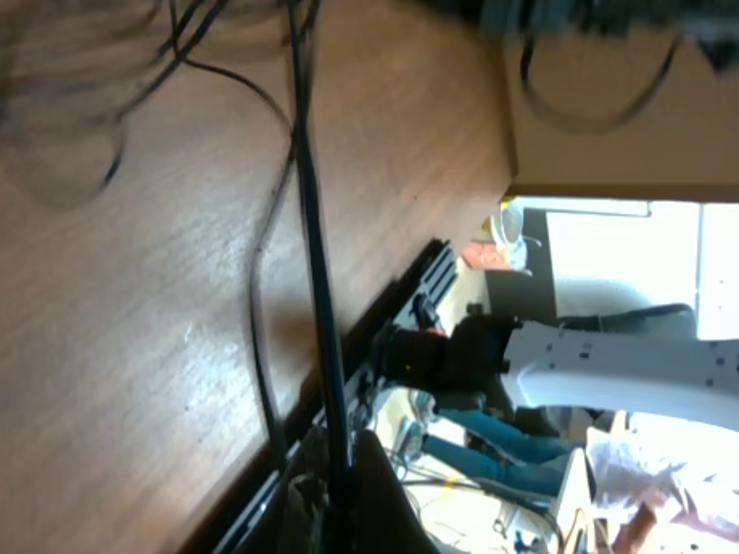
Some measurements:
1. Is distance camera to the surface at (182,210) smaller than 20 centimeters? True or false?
False
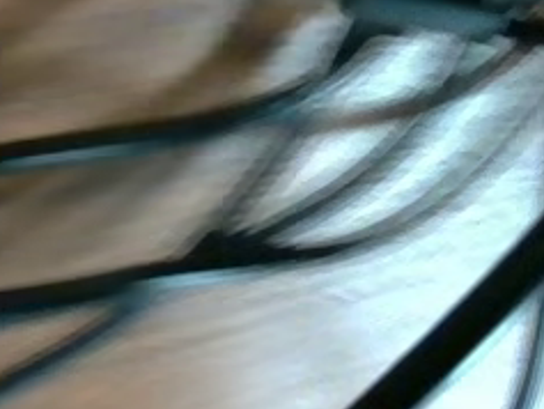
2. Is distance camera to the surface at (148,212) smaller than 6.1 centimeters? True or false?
False
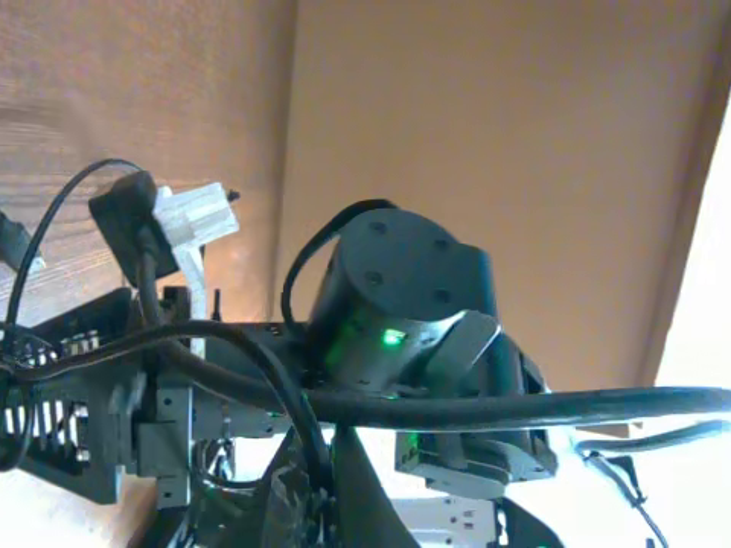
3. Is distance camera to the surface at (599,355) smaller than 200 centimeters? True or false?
True
